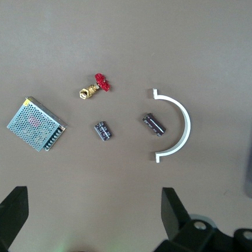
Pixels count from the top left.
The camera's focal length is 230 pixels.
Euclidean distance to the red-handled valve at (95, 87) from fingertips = 43.6 cm.
